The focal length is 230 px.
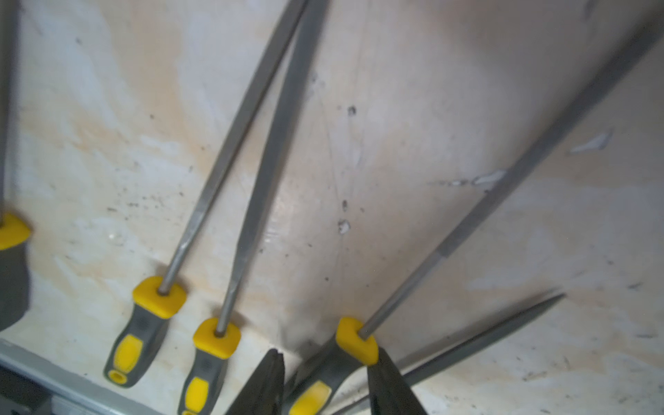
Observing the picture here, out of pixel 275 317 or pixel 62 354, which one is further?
pixel 62 354

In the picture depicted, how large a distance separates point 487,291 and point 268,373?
7.5 centimetres

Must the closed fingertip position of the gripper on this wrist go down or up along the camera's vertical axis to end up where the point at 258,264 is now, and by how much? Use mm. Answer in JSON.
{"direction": "up", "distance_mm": 34}

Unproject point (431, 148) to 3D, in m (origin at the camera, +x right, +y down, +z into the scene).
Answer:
(0.027, -0.016, 0.061)

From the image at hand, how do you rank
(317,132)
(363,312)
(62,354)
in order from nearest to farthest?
1. (317,132)
2. (363,312)
3. (62,354)

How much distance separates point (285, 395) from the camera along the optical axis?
0.328 ft

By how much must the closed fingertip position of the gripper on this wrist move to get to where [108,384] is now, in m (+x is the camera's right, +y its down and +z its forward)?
(-0.132, 0.044, 0.044)

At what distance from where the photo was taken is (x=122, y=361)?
9.8 cm

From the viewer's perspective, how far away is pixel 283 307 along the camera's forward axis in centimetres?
9.1

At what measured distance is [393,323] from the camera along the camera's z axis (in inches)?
3.39

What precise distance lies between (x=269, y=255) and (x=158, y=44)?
0.06 metres

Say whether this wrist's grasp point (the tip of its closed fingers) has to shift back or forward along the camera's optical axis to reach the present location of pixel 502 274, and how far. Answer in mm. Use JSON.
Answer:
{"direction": "back", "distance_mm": 23}

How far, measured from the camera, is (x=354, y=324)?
87 millimetres

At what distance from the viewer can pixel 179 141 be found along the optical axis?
72mm

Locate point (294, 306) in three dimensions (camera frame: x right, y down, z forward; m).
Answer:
(-0.013, 0.033, 0.090)

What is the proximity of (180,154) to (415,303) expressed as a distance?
0.296 ft

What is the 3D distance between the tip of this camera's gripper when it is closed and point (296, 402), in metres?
0.03

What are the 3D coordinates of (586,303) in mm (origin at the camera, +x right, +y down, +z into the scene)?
(80, 25, 71)

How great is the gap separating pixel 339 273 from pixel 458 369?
61mm

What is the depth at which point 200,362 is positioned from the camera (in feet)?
0.31

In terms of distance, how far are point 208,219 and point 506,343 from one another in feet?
0.37

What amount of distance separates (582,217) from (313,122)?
2.97 inches

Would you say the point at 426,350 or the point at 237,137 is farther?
the point at 426,350

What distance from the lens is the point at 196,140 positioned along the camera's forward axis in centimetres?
7.1

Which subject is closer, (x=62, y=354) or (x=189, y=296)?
(x=189, y=296)

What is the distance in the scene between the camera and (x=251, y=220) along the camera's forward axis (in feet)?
0.26

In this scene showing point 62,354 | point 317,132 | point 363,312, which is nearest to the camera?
point 317,132
